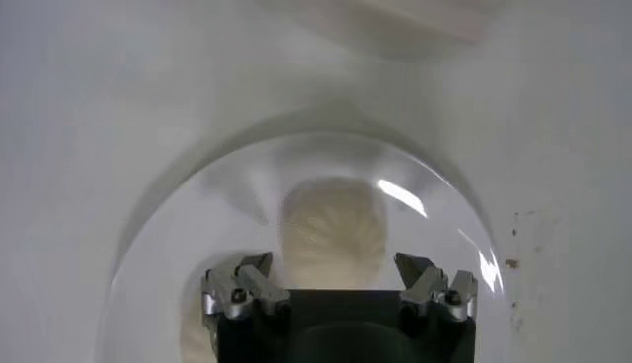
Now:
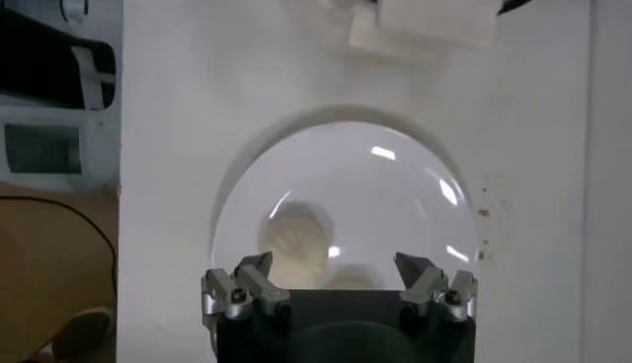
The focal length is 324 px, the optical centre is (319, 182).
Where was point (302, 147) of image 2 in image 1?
[254, 170]
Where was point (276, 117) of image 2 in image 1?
[218, 123]
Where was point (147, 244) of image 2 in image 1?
out of view
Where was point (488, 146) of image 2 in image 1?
[520, 172]
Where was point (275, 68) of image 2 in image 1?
[217, 48]
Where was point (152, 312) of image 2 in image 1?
out of view
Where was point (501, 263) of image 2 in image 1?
[533, 334]
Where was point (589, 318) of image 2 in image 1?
out of view
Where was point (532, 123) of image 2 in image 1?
[578, 142]
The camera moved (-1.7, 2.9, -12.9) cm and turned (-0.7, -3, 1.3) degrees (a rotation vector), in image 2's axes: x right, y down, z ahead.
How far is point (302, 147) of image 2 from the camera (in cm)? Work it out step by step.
Same point in image 1: (254, 170)
Lens distortion: small
Corrected for the turn = (254, 170) rotated by (0.7, 3, -1.3) degrees = (271, 167)
Parallax in x = 271 − 302 = -31 px
Pixels from centre = 271 − 319 = -48 px
Depth = (focal length × move right − pixels from centre × move ahead) / parallax = (324 × (-1.7) − (-48) × (-12.9)) / (-31) = (-550.8 − 619.2) / (-31) = -1170 / (-31) = 37.7 cm
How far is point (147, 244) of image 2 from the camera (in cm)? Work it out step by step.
Same point in image 1: out of view, so can't triangulate
Depth ≈ 36.9 cm
